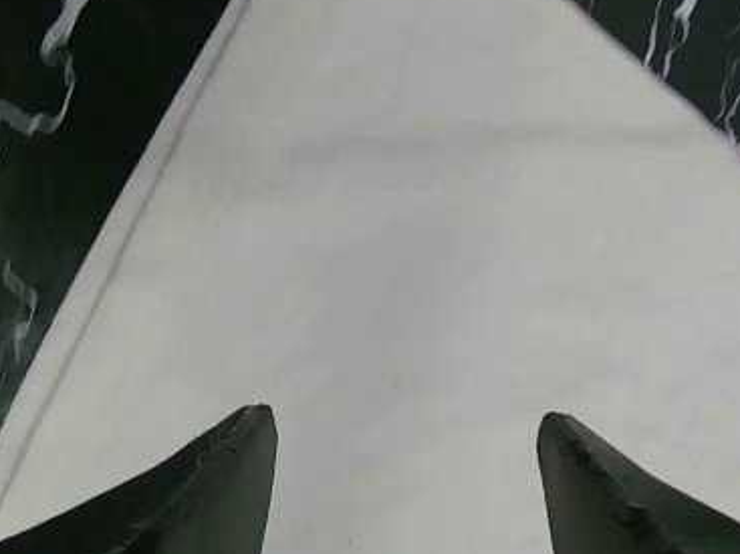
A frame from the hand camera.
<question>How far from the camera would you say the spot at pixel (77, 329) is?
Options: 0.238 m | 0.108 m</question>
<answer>0.238 m</answer>
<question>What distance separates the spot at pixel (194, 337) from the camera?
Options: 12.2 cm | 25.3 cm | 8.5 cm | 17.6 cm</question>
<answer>25.3 cm</answer>
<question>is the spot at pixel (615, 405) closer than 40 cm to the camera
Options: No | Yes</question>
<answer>Yes</answer>
